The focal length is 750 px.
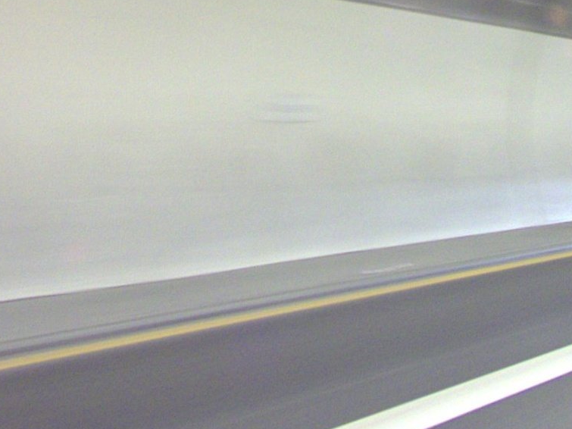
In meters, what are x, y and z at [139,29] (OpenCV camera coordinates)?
(-1.45, -1.77, 7.30)

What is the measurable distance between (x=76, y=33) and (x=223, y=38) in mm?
1694

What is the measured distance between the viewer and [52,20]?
6.69 metres

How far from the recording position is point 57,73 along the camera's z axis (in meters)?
6.87

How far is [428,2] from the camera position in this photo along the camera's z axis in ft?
32.2

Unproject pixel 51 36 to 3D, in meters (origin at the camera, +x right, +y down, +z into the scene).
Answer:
(-2.16, -1.57, 6.73)

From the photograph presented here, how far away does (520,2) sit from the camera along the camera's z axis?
11.1 meters

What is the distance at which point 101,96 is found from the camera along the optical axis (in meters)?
7.16

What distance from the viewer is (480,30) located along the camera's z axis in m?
10.8

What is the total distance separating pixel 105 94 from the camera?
719 cm

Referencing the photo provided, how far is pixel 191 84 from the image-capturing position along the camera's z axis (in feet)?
25.7

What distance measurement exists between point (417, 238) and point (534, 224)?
9.09 feet

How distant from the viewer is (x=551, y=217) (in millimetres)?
12349

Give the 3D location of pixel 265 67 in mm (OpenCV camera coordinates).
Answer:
(-238, -1611, 8435)

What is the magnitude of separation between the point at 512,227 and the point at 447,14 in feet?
11.0
